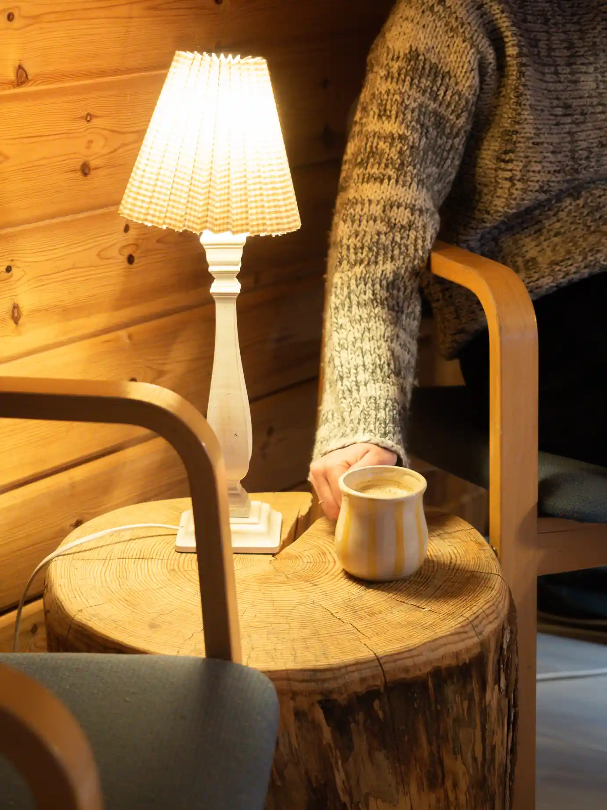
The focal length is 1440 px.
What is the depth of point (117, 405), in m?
1.091
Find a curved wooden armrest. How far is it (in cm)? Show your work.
Position in the image: (504, 390)
Edges: (486, 259), (508, 565)
Apparent size = sqrt((508 - 486)**2 + (565 - 259)**2) = 307 px
True size ~ 29.8 cm
Distance = focal length * true size / apparent size = 1440 * 29.8 / 307 = 139.8 cm
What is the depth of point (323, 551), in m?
1.382
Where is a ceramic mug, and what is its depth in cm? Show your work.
Position in the image: (381, 522)
Edges: (380, 581), (384, 466)
Apparent size = sqrt((384 - 380)**2 + (581 - 466)**2) = 115 px
True size ~ 10.3 cm
Distance = focal length * true size / apparent size = 1440 * 10.3 / 115 = 129.0 cm
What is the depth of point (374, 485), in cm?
134.3
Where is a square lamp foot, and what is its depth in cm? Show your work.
Position in the image: (241, 531)
Edges: (177, 535), (281, 528)
Apparent size = sqrt((281 - 177)**2 + (535 - 528)**2) = 104 px
True size ~ 10.2 cm
Distance = focal length * true size / apparent size = 1440 * 10.2 / 104 = 141.2 cm
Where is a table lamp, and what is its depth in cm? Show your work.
Position in the image: (220, 205)
Edges: (208, 55), (240, 549)
Apparent size = sqrt((240 - 208)**2 + (549 - 55)**2) = 495 px
True size ~ 46.6 cm
Distance = focal length * true size / apparent size = 1440 * 46.6 / 495 = 135.6 cm
